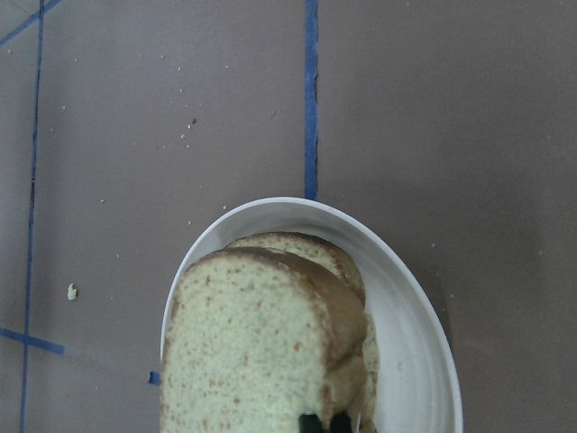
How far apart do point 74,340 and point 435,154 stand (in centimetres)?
39.8

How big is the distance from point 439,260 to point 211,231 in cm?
13.9

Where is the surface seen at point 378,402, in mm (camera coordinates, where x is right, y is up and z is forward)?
(46, -98, 218)

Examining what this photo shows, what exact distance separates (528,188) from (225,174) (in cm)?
19.5

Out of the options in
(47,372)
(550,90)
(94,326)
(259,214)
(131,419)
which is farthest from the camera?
(47,372)

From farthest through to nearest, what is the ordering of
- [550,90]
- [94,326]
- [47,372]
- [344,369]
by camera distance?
[47,372] > [94,326] > [550,90] > [344,369]

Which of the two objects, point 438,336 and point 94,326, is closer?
point 438,336

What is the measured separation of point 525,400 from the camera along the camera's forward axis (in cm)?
18.4

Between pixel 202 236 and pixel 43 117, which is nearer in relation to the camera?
pixel 202 236

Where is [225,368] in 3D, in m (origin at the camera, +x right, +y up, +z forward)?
(-0.024, -0.057, 0.155)

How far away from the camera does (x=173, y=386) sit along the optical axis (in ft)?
0.560

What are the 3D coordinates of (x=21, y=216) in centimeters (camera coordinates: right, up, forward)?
(-33.7, -0.2, 52.3)

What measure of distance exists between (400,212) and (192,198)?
0.171 m

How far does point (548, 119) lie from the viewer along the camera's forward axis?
0.606 ft

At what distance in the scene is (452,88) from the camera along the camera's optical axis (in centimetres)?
21.1

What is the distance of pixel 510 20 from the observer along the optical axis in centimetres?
19.6

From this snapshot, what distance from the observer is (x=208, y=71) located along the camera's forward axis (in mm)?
324

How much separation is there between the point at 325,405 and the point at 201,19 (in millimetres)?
307

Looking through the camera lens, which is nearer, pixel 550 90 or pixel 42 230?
pixel 550 90

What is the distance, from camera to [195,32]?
0.336 metres

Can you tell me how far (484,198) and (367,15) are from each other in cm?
12.6

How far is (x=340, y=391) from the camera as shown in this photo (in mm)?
133

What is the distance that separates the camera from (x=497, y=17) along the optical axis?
200 mm
